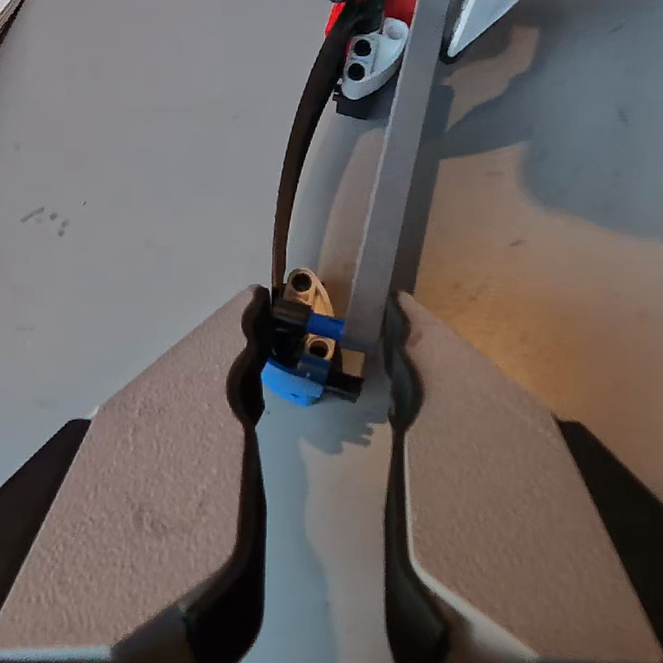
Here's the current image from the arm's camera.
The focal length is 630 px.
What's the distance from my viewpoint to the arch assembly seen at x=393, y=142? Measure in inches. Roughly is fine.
I'd say 6 in.
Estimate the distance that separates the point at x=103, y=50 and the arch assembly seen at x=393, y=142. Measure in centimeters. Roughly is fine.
Looks like 13 cm.
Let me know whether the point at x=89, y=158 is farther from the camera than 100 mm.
yes
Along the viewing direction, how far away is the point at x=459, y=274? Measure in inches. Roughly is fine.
Maybe 7 in.
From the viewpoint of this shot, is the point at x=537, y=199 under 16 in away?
yes
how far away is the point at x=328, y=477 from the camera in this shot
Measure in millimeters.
That's 161 mm.
